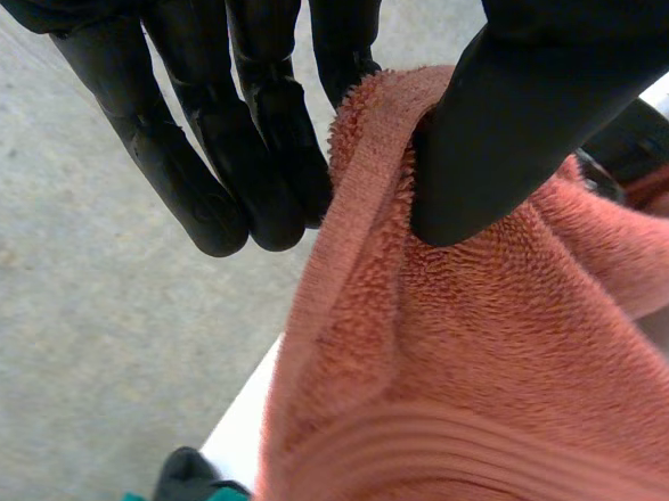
Which of the two, point [112, 386] or point [238, 379], is further from the camera? -> point [238, 379]
Point [129, 450] is less than 98 cm from camera, true? Yes or no? -> yes
Is point [226, 429] or point [25, 278] the nearer one? -> point [25, 278]
Give an estimate of the distance between point [129, 450] and point [238, 379]. -> 19.8 cm
Give me the depth of point [65, 372]. -> 64.2 cm
For this image, determine the depth of point [112, 445]. -> 67.7 cm
Find the distance between point [112, 386] and point [25, 278]. -> 20.2 cm
